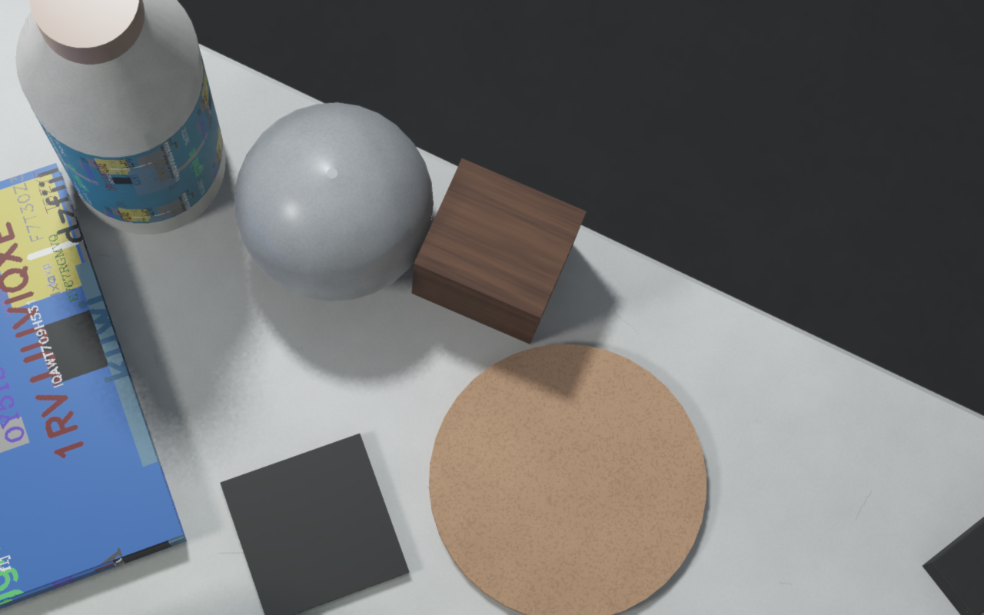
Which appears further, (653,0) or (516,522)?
(653,0)

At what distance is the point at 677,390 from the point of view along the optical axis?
2.139 ft

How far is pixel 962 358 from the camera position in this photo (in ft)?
4.58

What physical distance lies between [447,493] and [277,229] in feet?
0.36

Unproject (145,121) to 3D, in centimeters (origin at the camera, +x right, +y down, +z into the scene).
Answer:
(-10.2, -5.5, 55.0)

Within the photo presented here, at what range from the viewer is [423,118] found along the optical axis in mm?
1413

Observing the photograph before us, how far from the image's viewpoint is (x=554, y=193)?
1.41m

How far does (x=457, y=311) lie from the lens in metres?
0.65

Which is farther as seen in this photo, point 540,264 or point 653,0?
point 653,0

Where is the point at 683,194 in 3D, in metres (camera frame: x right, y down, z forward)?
(0.146, -0.086, 1.412)

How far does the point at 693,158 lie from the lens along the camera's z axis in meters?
1.42

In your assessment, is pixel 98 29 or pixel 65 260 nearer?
pixel 98 29

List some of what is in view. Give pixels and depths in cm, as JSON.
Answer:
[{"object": "block", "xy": [496, 250], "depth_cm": 61.5}, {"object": "tile", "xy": [314, 527], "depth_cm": 62.9}]

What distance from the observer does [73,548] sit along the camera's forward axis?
616 mm

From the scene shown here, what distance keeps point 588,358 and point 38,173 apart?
0.661 feet

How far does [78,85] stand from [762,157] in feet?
3.11

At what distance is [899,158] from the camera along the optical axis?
1.43m

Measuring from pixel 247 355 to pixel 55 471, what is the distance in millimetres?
76
